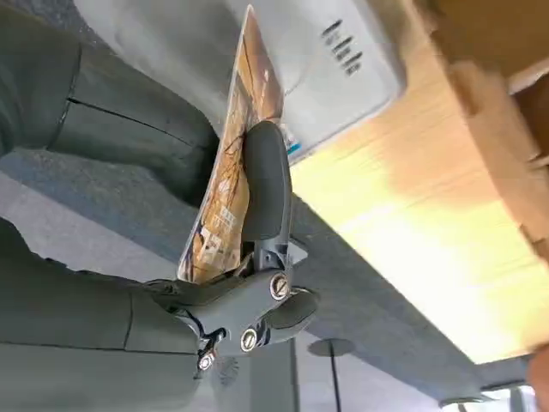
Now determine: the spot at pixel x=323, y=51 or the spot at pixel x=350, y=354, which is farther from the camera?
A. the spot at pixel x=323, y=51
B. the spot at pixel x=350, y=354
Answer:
B
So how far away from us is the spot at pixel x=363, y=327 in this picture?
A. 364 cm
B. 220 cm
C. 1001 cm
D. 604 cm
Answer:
B
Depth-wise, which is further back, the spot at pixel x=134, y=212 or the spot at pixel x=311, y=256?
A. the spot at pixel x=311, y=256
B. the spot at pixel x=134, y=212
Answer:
A
